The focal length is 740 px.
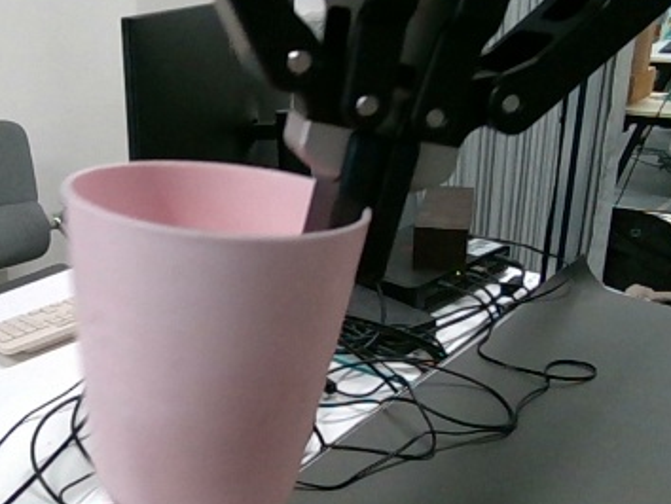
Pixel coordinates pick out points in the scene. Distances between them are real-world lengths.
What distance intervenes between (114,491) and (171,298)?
7.1 centimetres

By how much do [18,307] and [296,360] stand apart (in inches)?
43.07

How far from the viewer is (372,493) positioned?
739 mm

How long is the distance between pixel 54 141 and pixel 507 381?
192.8 centimetres

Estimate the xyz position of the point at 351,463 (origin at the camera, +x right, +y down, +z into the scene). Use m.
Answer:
(0.016, 0.225, 0.783)

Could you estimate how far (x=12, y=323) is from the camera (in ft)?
3.500

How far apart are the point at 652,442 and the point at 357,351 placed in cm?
34.6

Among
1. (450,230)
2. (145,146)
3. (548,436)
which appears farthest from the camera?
(450,230)

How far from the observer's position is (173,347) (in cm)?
17.8

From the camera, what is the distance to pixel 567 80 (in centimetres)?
20.7

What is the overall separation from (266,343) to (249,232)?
0.222ft

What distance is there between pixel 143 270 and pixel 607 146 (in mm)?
1134

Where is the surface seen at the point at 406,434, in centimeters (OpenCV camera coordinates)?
(7.7, 20.5, 83.2)

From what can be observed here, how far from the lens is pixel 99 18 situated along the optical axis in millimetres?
2440

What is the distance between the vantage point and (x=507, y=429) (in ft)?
2.786

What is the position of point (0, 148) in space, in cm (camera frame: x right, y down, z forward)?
(-98.5, -30.7, 206.6)

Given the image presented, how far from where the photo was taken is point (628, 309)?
3.757 feet

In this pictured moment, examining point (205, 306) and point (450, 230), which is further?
point (450, 230)

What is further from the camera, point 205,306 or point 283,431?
point 283,431

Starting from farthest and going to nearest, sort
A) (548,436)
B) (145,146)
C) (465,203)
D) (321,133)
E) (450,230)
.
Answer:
1. (465,203)
2. (450,230)
3. (548,436)
4. (145,146)
5. (321,133)

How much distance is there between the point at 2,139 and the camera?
2.071 metres

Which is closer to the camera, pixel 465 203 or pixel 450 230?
pixel 450 230

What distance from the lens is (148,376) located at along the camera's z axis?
18.3 cm
